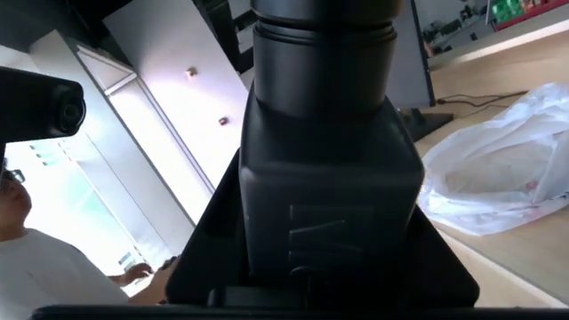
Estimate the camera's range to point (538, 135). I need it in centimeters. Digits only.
54
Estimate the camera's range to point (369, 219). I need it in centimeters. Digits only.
6
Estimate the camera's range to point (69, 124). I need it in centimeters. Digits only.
16
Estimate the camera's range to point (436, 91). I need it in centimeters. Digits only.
114
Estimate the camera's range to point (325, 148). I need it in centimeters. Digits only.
6
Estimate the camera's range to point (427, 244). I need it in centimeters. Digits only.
8
